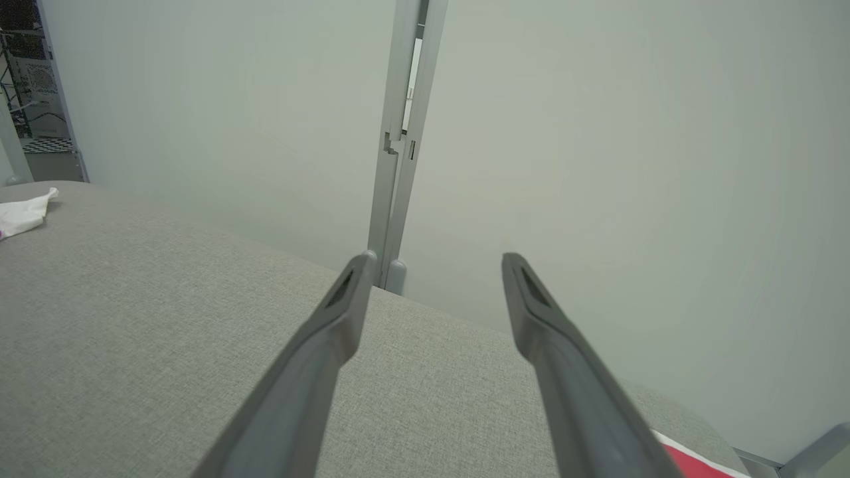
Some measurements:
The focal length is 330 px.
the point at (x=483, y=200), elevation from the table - 7.4 cm
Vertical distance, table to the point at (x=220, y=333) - 0.0 cm
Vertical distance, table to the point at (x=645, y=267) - 4.7 cm
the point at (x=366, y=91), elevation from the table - 20.8 cm
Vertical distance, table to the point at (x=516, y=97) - 25.6 cm
